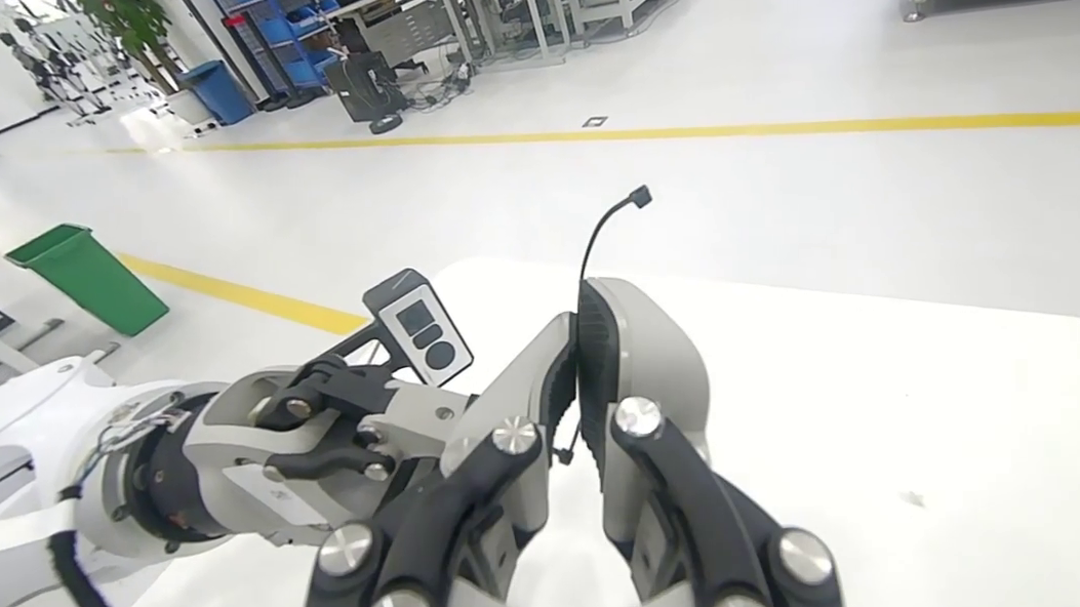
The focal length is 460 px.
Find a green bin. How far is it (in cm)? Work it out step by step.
Pixel: (89, 277)
Edge pixels: (75, 301), (108, 251)
Size in the image = √((108 − 75)² + (301 − 251)²) = 60 px
True size ≈ 25.2 cm
Distance from the camera = focal length × true size ÷ size in the image = 460 × 25.2 ÷ 60 = 193.2 cm
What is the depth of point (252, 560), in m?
0.370
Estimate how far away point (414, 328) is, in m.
0.258
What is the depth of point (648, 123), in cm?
237.2
